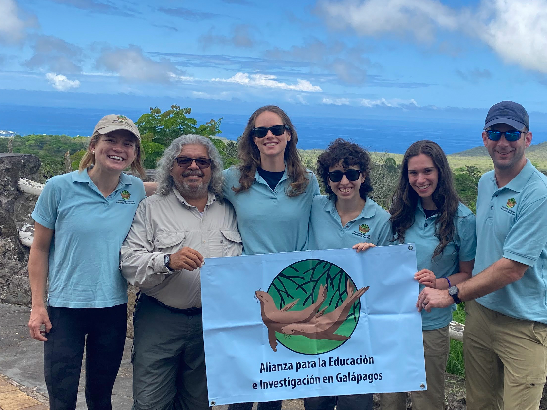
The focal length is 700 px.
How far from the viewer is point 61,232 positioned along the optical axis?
369 centimetres

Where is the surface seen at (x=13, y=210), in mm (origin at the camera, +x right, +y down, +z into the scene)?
(-2819, 69, 8046)

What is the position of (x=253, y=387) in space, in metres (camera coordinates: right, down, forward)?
(-0.10, 0.96, 3.67)

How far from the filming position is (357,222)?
373cm

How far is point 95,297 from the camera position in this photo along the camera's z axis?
3.62 m

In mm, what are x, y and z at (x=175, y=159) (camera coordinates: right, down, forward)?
(-496, -235, 3693)

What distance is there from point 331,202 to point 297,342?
0.77m

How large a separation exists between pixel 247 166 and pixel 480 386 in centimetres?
176

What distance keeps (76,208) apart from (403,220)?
5.54 feet

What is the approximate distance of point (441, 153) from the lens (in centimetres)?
362

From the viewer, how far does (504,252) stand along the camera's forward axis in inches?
129

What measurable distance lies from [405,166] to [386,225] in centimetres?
34

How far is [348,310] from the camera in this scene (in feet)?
12.0

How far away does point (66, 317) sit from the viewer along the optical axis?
368 cm

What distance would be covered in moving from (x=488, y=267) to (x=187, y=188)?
1601mm

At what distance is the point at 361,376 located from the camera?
3.61 m

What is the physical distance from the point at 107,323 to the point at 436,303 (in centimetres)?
171

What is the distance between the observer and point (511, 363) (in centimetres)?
343
